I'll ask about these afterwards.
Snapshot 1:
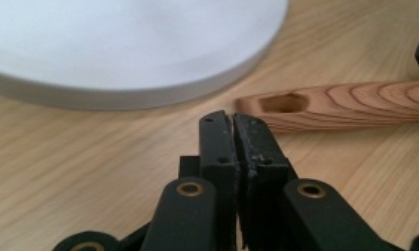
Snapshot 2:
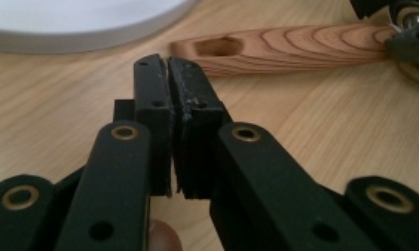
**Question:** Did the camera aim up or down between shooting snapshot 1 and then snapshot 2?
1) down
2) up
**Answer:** 1

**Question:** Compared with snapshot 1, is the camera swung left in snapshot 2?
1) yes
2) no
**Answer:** 2

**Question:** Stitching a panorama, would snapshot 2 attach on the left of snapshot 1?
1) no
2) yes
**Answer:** 1

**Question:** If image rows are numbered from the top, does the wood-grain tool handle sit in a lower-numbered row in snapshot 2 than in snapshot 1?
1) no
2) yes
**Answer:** 2

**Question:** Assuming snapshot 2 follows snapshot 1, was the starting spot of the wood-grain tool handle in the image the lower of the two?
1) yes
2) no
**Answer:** 1

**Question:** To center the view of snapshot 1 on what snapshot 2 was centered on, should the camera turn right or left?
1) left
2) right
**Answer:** 2

